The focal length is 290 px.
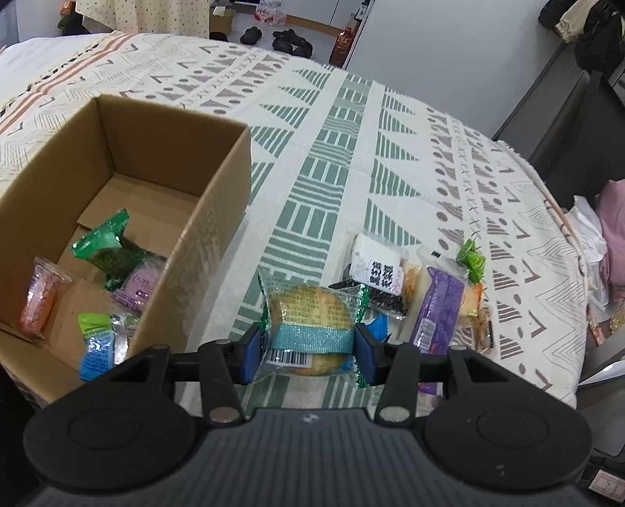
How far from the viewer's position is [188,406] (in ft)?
0.564

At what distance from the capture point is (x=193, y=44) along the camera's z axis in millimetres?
474

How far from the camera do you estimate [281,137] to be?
0.345 meters

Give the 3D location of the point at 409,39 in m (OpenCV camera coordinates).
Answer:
(0.495, -1.091, 1.068)

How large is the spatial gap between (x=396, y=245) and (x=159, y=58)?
0.569 metres

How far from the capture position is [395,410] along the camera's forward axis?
0.198 ft

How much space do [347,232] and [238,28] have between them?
228.7 centimetres

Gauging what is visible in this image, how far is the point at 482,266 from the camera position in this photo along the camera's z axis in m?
0.293

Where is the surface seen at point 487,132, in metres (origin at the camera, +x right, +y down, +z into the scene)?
(1.032, -0.737, 1.331)

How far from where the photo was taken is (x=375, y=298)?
23.2 centimetres

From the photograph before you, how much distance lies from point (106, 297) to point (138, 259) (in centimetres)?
4.1

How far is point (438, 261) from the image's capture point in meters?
0.244

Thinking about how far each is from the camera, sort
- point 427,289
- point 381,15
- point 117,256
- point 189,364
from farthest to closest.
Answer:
point 381,15 > point 427,289 > point 117,256 > point 189,364

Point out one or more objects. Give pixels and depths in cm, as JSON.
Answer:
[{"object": "round pastry packet", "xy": [311, 312], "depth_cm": 13.8}, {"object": "red bottle", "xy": [344, 43], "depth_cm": 142.8}, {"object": "patterned cloth", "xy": [336, 156], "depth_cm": 35.2}, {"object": "cardboard box", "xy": [219, 218], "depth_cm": 17.4}]

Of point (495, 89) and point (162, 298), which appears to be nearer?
point (162, 298)

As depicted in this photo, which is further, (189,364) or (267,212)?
(267,212)

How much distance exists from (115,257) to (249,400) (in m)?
0.141

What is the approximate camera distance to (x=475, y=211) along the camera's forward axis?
372mm
